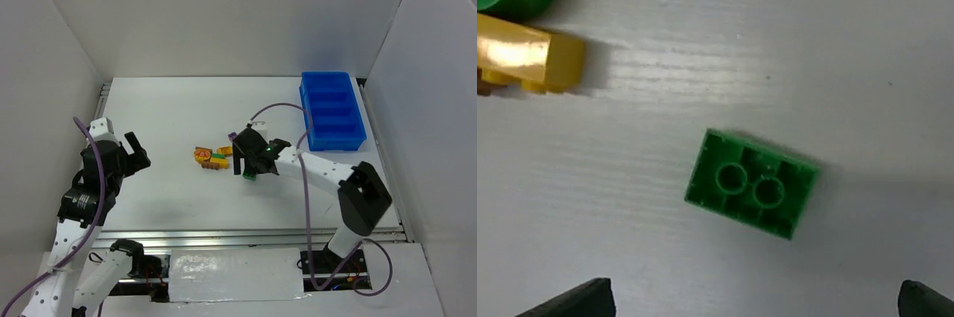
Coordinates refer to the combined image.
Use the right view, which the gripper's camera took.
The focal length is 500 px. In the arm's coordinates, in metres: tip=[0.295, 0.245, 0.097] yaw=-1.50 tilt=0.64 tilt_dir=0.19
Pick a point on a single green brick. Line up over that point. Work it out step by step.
Single green brick: at (751, 183)
Where the gripper would land: (773, 241)
Gap right in the image ~ -0.009 m
Gap up in the image ~ 0.024 m
Image right, in the arm's axes = (cos(yaw), sin(yaw)) = (cos(-1.50), sin(-1.50)) = (0.071, -0.997)
Image up, in the arm's axes = (-sin(yaw), cos(yaw)) = (0.997, 0.071)
Move = gap right * image right + gap up * image up = -0.009 * (0.071, -0.997) + 0.024 * (0.997, 0.071) = (0.023, 0.011) m
New position = tip + move = (0.295, 0.245) + (0.023, 0.011) = (0.318, 0.256) m
Distance to move = sqrt(0.023**2 + 0.011**2) = 0.025 m
Lined up before the move (within 0.02 m)? 0.025 >= 0.02, so no
